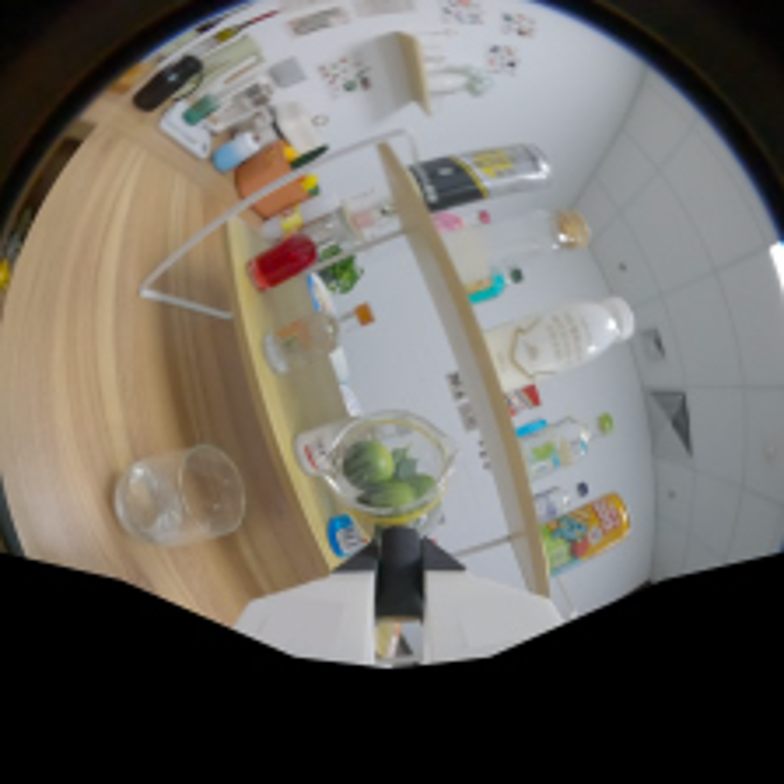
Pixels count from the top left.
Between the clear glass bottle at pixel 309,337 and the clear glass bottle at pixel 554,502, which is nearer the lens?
the clear glass bottle at pixel 309,337

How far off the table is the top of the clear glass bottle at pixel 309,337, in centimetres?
roughly 24.2 centimetres

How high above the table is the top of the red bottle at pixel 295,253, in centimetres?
roughly 22.4 centimetres

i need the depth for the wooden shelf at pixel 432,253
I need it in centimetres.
roughly 20.4 centimetres

